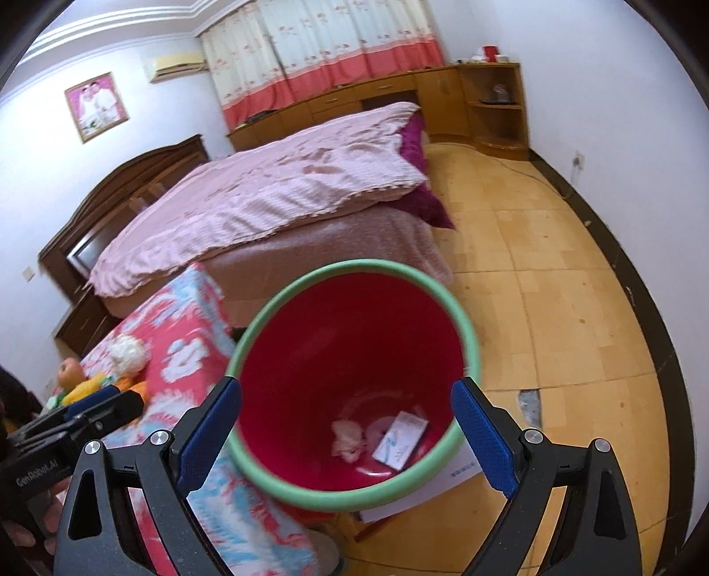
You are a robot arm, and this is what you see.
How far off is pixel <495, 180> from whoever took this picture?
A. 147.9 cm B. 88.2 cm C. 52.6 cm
A

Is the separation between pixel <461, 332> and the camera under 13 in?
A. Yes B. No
A

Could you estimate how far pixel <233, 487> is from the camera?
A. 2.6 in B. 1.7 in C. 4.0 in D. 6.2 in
D

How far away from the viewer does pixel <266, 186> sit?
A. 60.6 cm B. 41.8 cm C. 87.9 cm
C

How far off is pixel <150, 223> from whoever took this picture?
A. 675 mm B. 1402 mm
B

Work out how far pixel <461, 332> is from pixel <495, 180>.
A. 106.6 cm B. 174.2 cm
B

